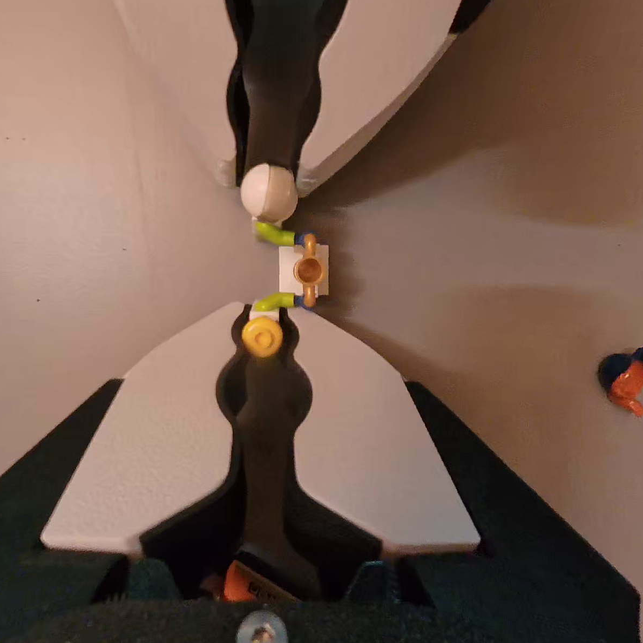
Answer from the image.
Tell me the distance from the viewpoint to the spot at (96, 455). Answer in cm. 7.0 cm from the camera.
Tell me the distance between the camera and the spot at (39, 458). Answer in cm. 6.8 cm.
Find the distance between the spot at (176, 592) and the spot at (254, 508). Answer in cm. About 10.4 cm.
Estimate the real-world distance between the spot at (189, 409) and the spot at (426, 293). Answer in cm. They're about 9.5 cm apart.
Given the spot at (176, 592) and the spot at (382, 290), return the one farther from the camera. The spot at (382, 290) is farther.
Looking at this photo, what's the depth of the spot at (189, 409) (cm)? I'd say 8.3 cm.
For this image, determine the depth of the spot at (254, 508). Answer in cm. I'd say 15.1 cm.
